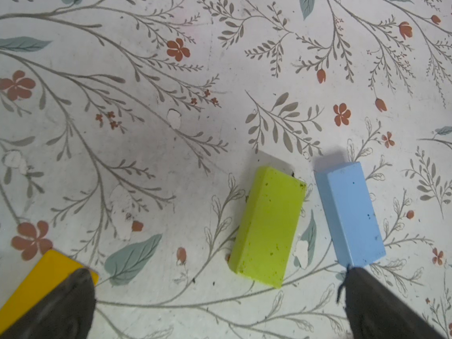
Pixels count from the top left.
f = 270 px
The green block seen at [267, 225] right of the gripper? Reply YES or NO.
YES

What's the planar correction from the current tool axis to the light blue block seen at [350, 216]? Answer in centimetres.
Move the gripper 8.6 centimetres right and 3.8 centimetres down.

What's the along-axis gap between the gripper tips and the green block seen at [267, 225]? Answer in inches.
2.2 inches forward.

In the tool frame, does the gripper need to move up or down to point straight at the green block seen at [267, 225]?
In the gripper's own frame, the vertical direction toward the green block seen at [267, 225] is down.

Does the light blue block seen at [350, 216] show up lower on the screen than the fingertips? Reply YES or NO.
NO.

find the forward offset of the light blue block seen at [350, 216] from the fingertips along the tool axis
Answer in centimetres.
7.1 centimetres more.

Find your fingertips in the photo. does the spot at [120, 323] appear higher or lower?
The spot at [120, 323] is lower in the photo.

